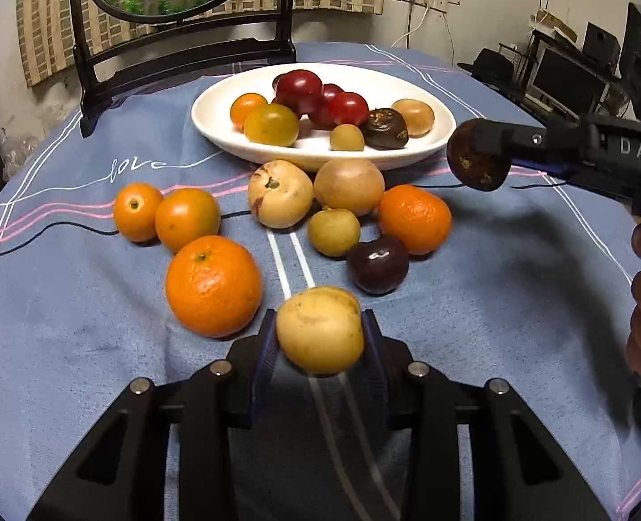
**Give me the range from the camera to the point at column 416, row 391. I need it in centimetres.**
7.1 cm

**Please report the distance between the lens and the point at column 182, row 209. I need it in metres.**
0.132 m

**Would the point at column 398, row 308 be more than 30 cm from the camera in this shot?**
No

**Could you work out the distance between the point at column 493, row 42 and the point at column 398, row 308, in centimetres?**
165.8 cm

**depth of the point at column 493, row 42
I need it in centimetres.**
89.4 cm

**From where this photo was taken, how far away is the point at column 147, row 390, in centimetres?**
6.3 cm

